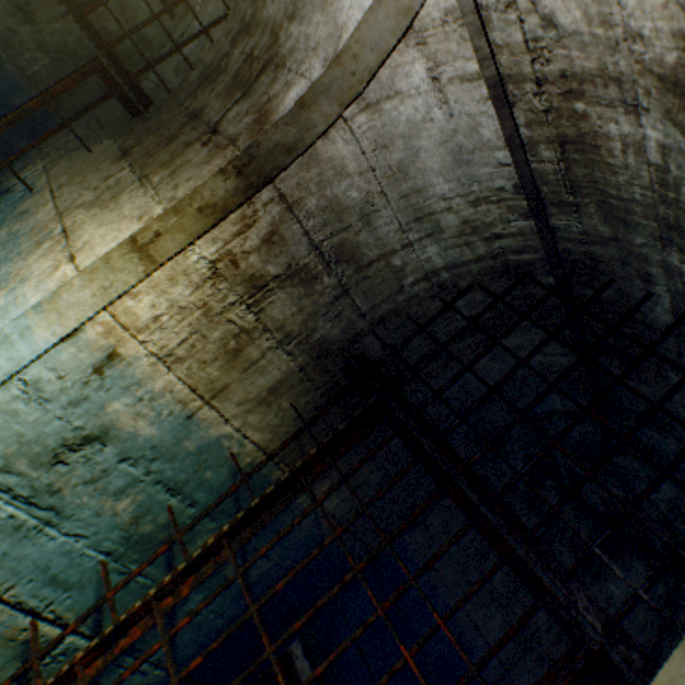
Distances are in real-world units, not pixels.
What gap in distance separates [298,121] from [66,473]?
145 cm

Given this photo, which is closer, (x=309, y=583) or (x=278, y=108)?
(x=278, y=108)

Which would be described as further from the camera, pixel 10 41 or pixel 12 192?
pixel 10 41

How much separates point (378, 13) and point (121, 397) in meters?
1.53

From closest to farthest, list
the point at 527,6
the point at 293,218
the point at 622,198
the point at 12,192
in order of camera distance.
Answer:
1. the point at 527,6
2. the point at 622,198
3. the point at 293,218
4. the point at 12,192

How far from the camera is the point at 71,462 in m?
2.24

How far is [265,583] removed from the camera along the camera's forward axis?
10.1 ft

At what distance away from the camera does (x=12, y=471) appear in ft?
7.07

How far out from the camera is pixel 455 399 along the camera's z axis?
2995 millimetres

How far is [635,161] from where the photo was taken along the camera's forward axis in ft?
5.23

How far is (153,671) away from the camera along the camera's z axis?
3.00 metres

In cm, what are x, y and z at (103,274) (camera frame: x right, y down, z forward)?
(-76, -23, 199)

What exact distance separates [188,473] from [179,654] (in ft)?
3.43

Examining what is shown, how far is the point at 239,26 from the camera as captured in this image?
101 inches

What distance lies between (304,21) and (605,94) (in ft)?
3.72

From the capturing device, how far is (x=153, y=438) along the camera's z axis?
234 cm

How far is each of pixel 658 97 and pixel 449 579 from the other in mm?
5432

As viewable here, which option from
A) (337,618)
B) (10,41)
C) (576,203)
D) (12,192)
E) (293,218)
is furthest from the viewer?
(337,618)

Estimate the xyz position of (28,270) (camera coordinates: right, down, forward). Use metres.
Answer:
(-1.08, -0.27, 2.20)

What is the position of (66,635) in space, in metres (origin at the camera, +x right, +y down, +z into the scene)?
(-0.96, 1.01, 2.40)

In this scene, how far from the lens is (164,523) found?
2582 mm

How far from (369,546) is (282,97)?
7.99 feet

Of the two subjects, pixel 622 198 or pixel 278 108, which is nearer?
pixel 622 198
